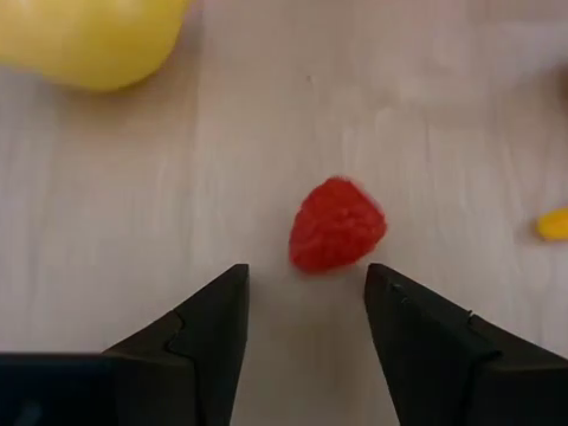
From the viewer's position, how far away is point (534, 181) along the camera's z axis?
12.1 cm

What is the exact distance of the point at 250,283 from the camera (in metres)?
0.111

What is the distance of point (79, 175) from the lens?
0.119m

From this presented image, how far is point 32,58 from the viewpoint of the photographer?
10.4cm

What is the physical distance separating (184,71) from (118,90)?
2.3 centimetres

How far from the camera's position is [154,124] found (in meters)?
0.124

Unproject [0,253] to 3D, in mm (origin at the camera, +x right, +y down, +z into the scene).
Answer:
(-85, 12, 112)

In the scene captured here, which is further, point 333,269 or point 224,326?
point 333,269

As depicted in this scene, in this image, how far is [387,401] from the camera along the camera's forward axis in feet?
0.335

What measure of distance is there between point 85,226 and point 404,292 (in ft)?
0.304

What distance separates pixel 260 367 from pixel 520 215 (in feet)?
0.293

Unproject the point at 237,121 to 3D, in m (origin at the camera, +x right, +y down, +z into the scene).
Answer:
(-0.015, -0.030, 0.125)

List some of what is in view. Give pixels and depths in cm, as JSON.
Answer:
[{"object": "small red raspberry", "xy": [337, 225], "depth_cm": 9.8}]

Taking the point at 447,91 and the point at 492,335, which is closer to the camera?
the point at 492,335

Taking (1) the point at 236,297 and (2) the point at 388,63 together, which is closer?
(1) the point at 236,297

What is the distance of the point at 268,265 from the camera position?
0.367 feet

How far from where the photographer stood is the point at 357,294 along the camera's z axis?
110mm

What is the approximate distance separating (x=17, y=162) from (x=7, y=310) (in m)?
0.047
